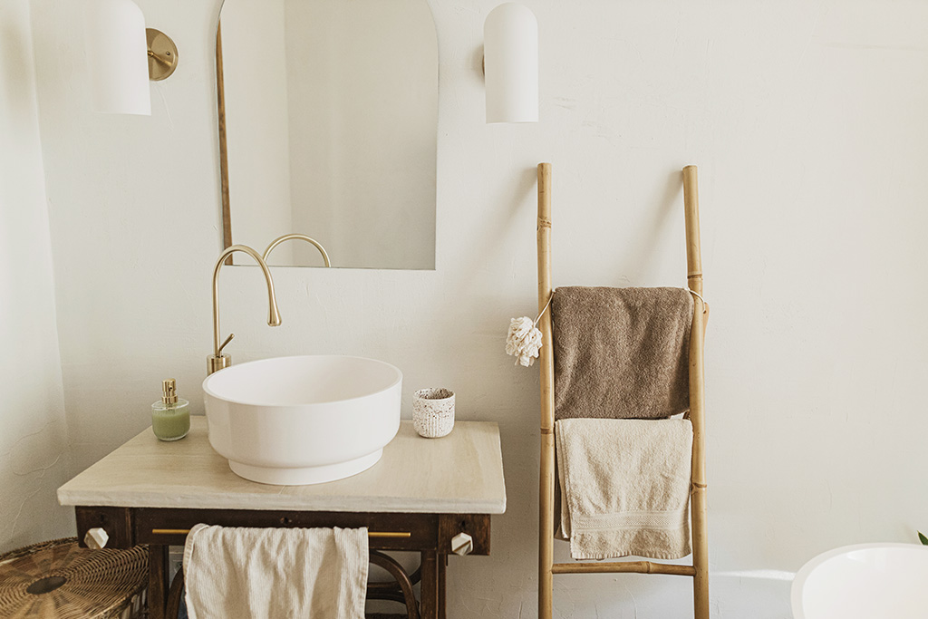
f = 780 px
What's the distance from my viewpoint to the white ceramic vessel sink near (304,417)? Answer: Approximately 1.46 metres
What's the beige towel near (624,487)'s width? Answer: Approximately 0.31 metres
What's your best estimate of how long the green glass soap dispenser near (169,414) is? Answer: Approximately 0.14 metres
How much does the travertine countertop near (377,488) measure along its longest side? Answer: Approximately 0.89 metres
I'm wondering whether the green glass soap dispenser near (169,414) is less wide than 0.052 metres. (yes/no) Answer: No
